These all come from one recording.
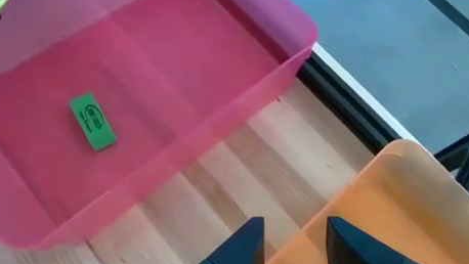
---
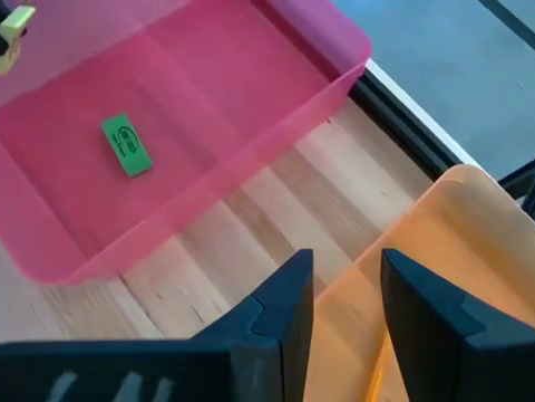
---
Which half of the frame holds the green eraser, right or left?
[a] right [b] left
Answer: b
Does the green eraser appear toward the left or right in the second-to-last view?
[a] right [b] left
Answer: b
